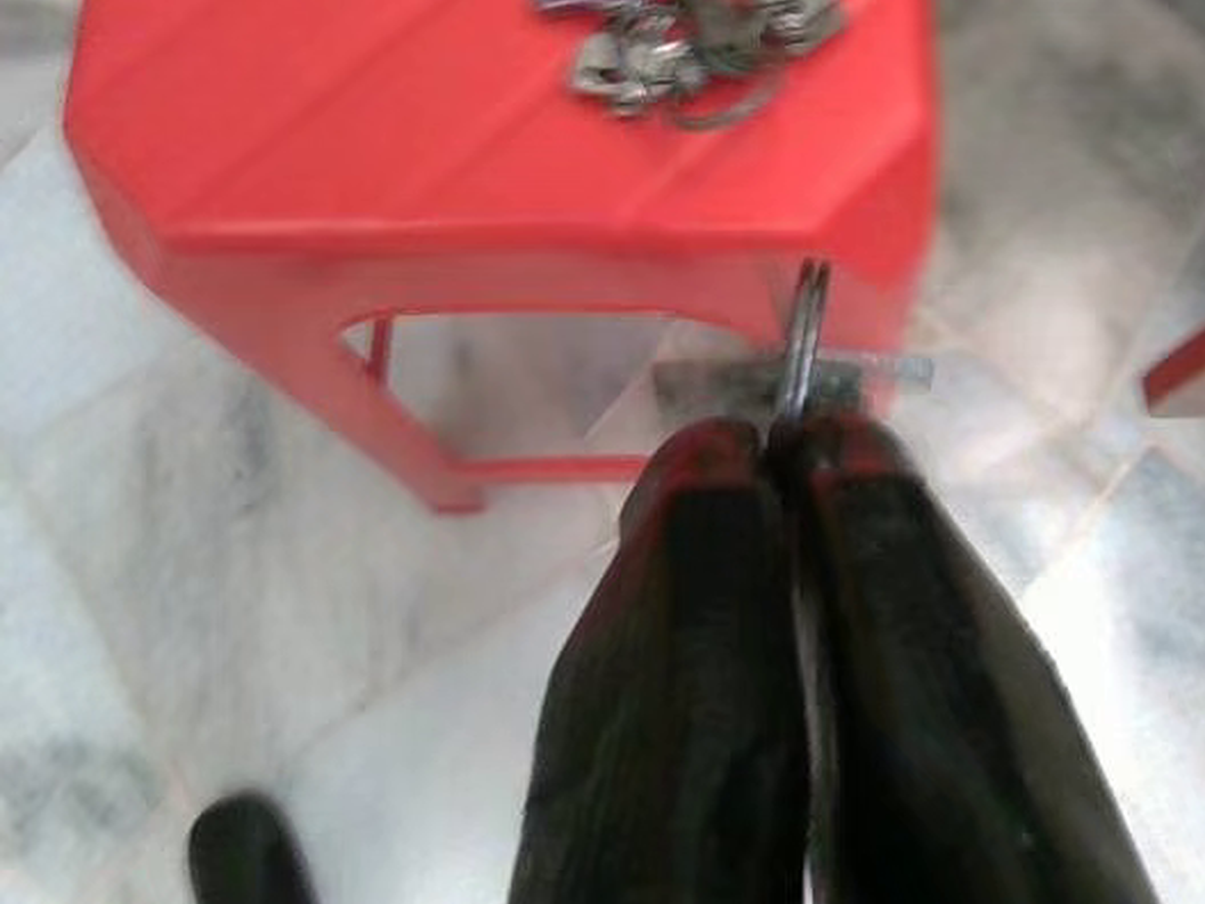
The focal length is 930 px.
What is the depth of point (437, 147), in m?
0.259
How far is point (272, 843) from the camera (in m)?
0.625
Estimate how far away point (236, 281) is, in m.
0.276
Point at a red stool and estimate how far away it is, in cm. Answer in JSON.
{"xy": [327, 131], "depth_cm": 26.2}
